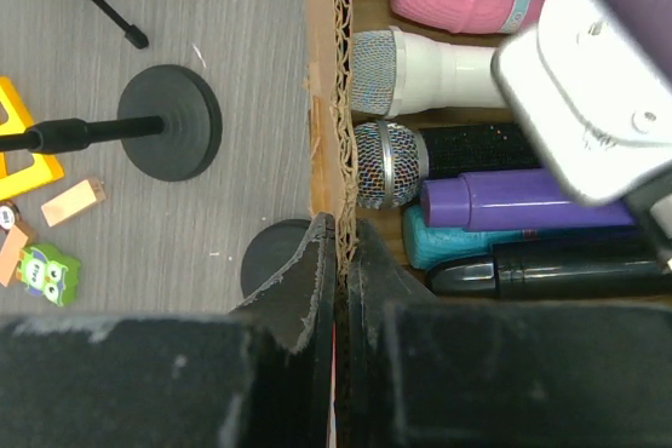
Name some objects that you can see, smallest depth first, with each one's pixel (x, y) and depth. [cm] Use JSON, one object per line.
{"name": "purple marker", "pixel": [510, 200], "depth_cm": 26.3}
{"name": "white microphone", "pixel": [395, 72], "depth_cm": 26.9}
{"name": "black microphone", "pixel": [394, 159], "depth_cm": 27.8}
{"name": "wooden block", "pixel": [78, 199], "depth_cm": 53.2}
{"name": "green owl toy", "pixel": [51, 274], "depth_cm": 55.0}

